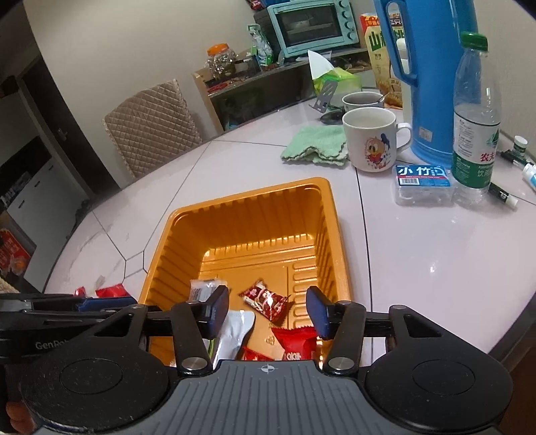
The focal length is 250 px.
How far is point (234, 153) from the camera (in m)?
0.561
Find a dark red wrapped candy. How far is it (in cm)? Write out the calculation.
Pixel: (265, 300)
Edges: (250, 287), (286, 314)
Size in pixels = sqrt((286 - 250)^2 + (314 - 287)^2) = 45 px
True size ≈ 5.0 cm
Distance = focal length * true size / size in pixels = 250 * 5.0 / 45 = 27.8 cm
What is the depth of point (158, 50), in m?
1.013
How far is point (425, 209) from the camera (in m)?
0.289
